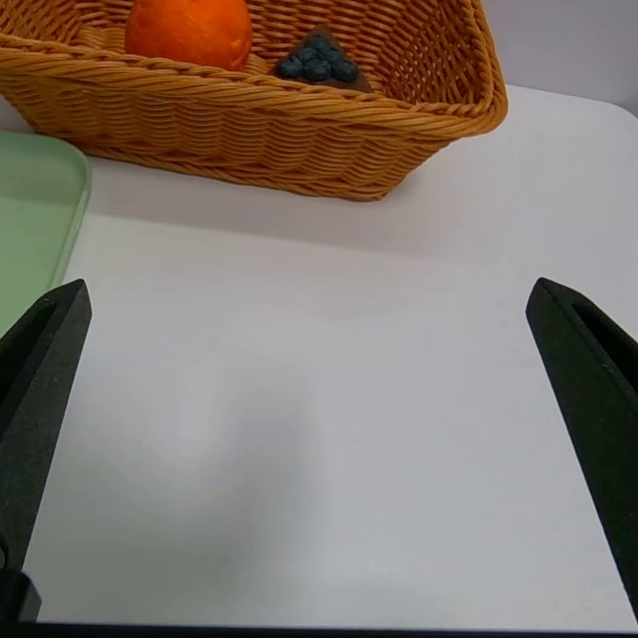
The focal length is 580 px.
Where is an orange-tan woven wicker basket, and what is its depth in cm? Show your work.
Position in the image: (246, 127)
Edge pixels: (7, 100), (506, 100)
Apparent span = 506 - 7 = 499 px
Physical span ≈ 26.3 cm
Depth = focal length · physical span / apparent span = 580 · 26.3 / 499 = 30.6 cm
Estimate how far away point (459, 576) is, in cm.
23.9
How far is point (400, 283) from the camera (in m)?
0.334
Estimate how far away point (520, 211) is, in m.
0.387
